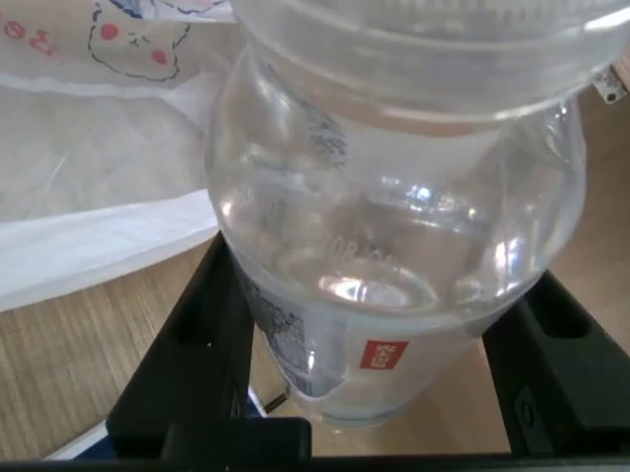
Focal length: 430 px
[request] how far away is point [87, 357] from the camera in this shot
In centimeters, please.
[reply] Approximately 21.1 cm.
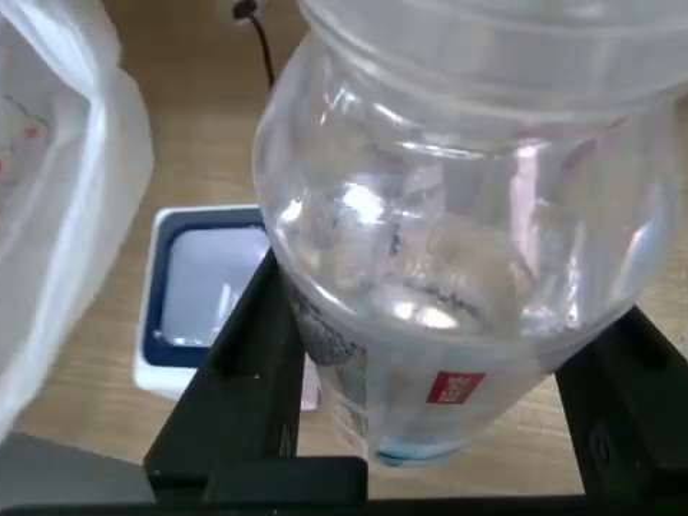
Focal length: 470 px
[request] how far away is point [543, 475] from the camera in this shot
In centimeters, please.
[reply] Approximately 24.9 cm.
